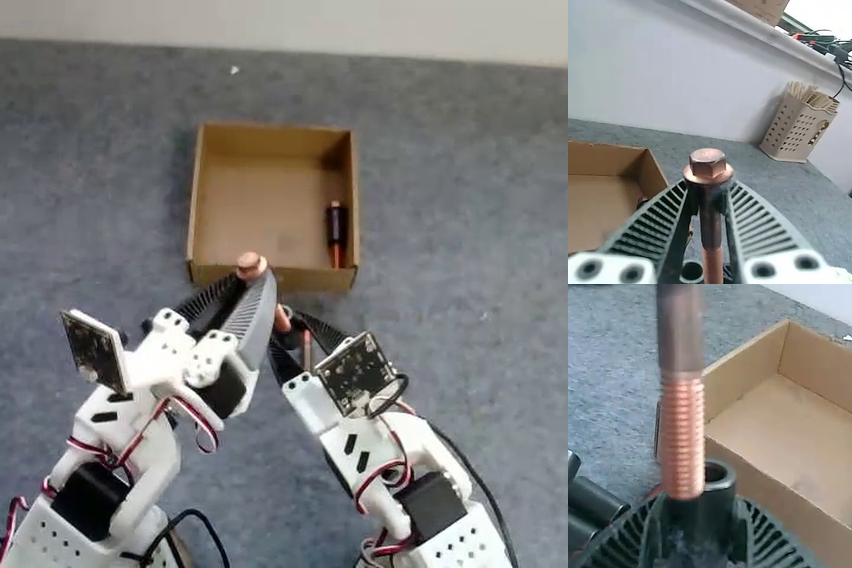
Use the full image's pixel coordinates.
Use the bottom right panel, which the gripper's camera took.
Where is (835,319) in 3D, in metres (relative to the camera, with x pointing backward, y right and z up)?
(-0.462, 0.142, 0.120)

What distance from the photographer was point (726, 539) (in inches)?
4.49

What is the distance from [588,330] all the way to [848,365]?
227mm

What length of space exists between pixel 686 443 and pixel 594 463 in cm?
18.6

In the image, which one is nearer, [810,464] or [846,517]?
[846,517]

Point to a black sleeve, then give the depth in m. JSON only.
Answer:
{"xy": [699, 553], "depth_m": 0.111}

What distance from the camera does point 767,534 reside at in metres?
0.104

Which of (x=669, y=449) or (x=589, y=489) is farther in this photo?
(x=589, y=489)

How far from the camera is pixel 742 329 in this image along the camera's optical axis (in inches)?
16.34

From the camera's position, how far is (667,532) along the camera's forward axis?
0.112 meters

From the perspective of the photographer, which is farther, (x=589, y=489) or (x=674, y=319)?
(x=589, y=489)

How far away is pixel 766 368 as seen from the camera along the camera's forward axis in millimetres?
337

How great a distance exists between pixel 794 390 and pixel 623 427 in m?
0.147

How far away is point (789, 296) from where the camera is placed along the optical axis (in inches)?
19.22

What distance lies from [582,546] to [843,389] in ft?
0.750

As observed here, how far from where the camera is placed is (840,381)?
1.069 feet

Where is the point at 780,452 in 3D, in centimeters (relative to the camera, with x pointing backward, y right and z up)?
(-29.0, 5.0, -1.8)

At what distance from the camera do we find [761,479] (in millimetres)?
210
